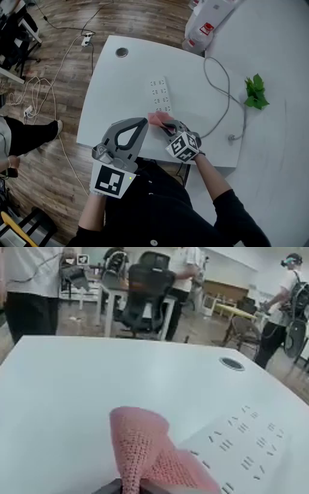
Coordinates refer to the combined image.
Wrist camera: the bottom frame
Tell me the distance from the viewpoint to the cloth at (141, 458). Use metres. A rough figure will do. Around 0.11 metres.
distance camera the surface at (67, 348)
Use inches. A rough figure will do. Around 13 inches.
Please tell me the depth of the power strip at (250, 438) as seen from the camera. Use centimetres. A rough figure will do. Around 18 centimetres.
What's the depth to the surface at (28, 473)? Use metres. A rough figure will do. Around 0.12 metres.
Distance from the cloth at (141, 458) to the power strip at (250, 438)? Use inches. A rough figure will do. Around 5 inches.
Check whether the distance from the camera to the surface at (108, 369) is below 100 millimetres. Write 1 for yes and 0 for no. 0
